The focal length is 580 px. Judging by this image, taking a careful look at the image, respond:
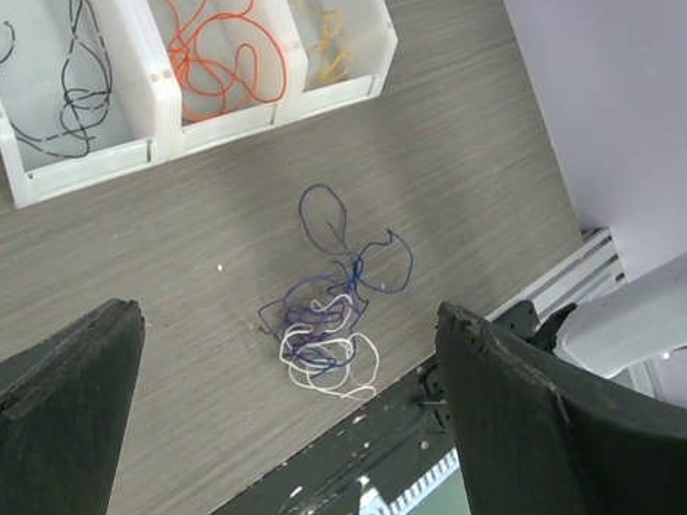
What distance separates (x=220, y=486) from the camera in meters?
0.502

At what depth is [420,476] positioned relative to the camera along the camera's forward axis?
0.628 metres

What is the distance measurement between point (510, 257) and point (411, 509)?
1.057 ft

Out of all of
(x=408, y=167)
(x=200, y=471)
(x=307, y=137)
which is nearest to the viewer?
(x=200, y=471)

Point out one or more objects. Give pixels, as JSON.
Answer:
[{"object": "black wire", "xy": [69, 65]}]

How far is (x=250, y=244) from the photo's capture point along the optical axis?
534mm

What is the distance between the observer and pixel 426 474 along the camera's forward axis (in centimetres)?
63.3

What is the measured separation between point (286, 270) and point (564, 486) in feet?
1.572

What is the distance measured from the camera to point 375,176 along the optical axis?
623 millimetres

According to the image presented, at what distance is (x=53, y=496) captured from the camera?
9.2 cm

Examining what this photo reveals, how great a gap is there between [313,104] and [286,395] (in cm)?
27.5

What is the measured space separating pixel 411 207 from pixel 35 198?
38.9 centimetres

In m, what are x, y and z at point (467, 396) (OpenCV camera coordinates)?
(0.026, 0.030, 0.125)

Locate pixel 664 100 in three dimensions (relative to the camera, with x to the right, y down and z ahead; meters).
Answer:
(0.393, -0.193, 0.727)

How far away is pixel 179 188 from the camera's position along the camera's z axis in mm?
497

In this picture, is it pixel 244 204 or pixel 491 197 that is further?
pixel 491 197

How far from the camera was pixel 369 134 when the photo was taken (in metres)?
0.623

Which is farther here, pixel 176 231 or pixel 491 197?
pixel 491 197
